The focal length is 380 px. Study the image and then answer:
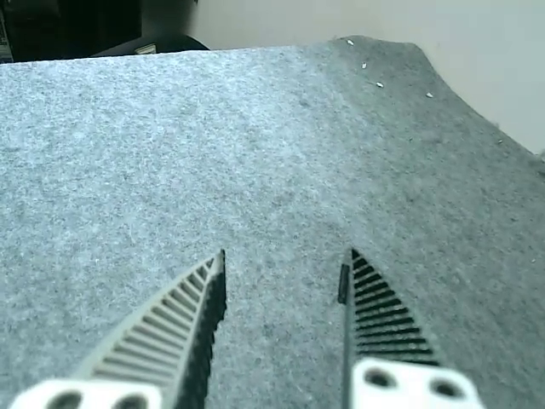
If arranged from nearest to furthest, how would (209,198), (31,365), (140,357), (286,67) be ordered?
(140,357), (31,365), (209,198), (286,67)

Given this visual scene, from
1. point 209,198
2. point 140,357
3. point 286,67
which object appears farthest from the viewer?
point 286,67

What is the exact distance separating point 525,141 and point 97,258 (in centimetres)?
46.3

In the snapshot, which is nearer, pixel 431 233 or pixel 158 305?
pixel 158 305

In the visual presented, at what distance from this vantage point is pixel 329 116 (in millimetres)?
355

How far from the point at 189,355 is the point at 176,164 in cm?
20.9

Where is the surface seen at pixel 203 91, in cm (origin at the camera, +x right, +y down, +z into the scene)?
(-6.0, -10.1, 33.6)

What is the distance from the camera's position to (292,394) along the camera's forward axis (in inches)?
7.75

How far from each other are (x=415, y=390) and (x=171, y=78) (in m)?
0.322

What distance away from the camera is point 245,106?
33.7 centimetres

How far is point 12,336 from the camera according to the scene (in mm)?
190

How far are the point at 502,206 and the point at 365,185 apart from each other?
12.2 centimetres

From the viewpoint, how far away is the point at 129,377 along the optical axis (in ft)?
0.257

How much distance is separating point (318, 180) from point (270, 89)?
11.4 centimetres

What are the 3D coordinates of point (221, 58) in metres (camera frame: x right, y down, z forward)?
(-0.049, -0.144, 0.374)

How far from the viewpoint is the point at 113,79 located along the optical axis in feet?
1.051

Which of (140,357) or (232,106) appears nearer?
(140,357)

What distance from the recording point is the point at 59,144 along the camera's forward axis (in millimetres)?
269

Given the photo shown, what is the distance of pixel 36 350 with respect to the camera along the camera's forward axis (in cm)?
18.9

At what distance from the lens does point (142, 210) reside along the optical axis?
248mm

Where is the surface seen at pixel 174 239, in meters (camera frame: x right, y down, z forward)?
(-0.061, 0.020, 0.241)

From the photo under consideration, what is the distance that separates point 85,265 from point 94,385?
16.4 cm
